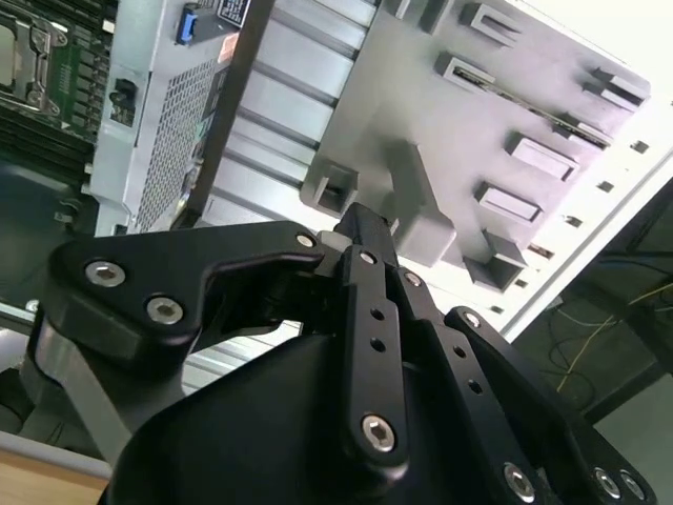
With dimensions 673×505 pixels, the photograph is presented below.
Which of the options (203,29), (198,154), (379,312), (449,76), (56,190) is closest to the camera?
(379,312)

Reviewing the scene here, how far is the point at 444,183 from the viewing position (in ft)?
1.195

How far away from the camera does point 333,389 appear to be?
7.4cm

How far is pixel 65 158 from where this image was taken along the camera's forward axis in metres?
0.350

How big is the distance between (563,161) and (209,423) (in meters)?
0.357

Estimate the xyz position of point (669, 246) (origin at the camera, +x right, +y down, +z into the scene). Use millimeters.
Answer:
(1038, -8, 1278)

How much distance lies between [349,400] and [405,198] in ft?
0.733

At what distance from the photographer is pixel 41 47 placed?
30.4 centimetres

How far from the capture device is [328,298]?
0.372 feet

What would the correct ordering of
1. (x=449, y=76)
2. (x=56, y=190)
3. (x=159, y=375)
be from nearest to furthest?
1. (x=159, y=375)
2. (x=449, y=76)
3. (x=56, y=190)

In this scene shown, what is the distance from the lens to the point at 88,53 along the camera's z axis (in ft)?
0.992

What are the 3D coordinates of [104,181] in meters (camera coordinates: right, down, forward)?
(-0.110, -0.032, 0.197)

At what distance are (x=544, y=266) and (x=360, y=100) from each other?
0.248 m

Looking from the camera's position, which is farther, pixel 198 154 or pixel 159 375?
pixel 198 154

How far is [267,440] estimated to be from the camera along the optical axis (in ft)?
0.207

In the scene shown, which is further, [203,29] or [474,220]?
[474,220]

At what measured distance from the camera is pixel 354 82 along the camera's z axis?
1.065ft

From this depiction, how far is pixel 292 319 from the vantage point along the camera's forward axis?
11.4 cm

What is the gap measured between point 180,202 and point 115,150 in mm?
156

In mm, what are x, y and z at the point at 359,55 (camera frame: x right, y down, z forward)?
(18, -147, 314)

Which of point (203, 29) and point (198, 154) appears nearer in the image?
point (203, 29)

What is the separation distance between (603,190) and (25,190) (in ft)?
1.639
